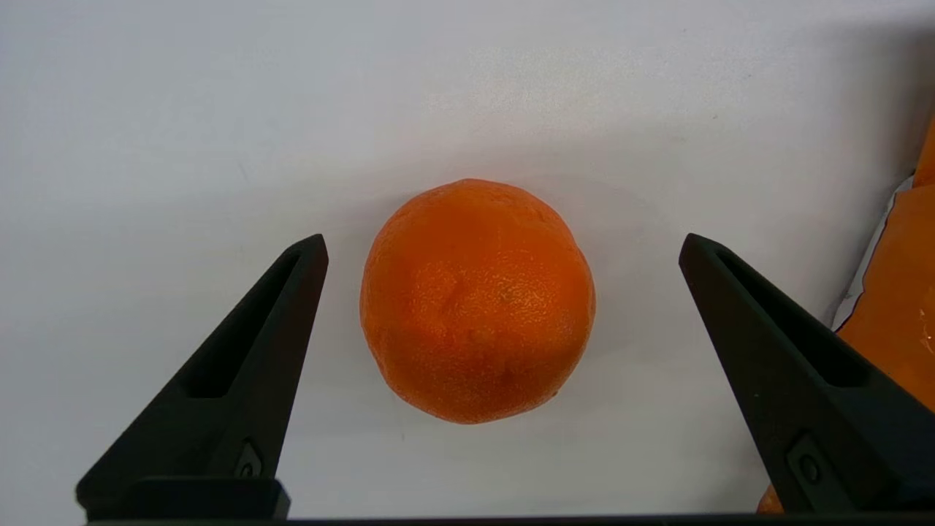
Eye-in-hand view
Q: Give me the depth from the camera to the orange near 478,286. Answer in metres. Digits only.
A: 0.118
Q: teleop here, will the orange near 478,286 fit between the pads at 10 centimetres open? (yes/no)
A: Yes.
